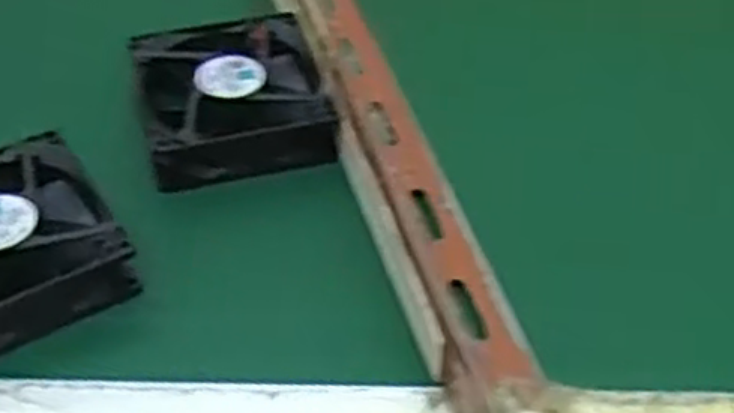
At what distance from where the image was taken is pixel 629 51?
592 mm

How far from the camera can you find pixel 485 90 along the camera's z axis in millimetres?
588

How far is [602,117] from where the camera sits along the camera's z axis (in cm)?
58.9

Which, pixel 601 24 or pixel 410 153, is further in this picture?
pixel 601 24

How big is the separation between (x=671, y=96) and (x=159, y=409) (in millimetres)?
346

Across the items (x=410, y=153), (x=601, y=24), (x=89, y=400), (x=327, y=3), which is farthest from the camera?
(x=601, y=24)

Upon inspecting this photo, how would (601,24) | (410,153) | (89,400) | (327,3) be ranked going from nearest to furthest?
(89,400)
(410,153)
(327,3)
(601,24)

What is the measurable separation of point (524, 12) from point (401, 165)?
176 millimetres

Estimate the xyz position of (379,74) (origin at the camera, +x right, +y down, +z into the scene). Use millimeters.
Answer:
(6, -63, 507)

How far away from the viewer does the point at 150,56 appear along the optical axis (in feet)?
1.560

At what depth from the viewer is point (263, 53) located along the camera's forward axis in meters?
0.482

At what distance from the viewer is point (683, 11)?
0.589 meters

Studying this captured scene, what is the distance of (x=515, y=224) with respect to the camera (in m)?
0.578

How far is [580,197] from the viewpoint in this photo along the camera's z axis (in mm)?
584

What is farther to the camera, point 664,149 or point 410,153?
point 664,149

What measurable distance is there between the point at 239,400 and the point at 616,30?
1.078 ft

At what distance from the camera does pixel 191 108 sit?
0.453 meters

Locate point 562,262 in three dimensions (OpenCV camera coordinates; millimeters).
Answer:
(105, 30, 575)

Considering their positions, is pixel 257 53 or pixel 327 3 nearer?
pixel 257 53

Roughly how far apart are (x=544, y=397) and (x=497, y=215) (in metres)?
0.212

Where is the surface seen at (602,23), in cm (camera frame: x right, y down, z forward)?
(13.0, -10.1, 59.4)

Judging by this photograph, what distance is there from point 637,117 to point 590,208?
56mm

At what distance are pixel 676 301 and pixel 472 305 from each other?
7.88 inches
